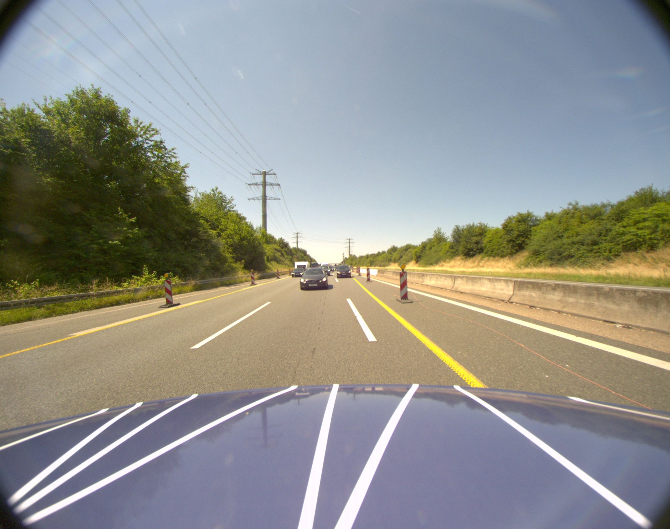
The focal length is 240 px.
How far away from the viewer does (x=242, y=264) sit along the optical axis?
3691cm

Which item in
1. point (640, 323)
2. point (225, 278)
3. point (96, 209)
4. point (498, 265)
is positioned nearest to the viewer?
point (640, 323)

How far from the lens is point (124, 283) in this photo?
53.4 ft

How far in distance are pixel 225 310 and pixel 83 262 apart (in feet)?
40.4

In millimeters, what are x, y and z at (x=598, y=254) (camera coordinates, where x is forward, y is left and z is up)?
(24750, -27605, 1338)

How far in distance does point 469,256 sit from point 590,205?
22780 millimetres

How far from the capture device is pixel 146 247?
1975 cm

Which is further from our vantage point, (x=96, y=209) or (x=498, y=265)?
(x=498, y=265)

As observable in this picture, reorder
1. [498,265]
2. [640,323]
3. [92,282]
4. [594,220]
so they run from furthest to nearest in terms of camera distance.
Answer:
1. [498,265]
2. [594,220]
3. [92,282]
4. [640,323]

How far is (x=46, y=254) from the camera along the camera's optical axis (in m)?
13.5

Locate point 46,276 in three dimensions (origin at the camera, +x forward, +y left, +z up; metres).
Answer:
(11.74, 14.43, -0.47)

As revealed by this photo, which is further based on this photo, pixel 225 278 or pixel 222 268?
pixel 222 268

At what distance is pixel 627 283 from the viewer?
1828 cm

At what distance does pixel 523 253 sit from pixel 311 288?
3892 centimetres

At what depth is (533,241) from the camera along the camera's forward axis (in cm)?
3341

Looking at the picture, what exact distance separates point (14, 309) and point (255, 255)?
100.0 ft

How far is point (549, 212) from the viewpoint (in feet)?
140

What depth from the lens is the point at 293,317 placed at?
25.3 ft

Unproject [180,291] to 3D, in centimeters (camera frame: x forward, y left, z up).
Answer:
(1640, 1088, -169)

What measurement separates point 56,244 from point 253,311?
14.1m

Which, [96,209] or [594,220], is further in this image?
[594,220]

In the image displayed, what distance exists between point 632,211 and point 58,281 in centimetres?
4829

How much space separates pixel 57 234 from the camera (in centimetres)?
1463
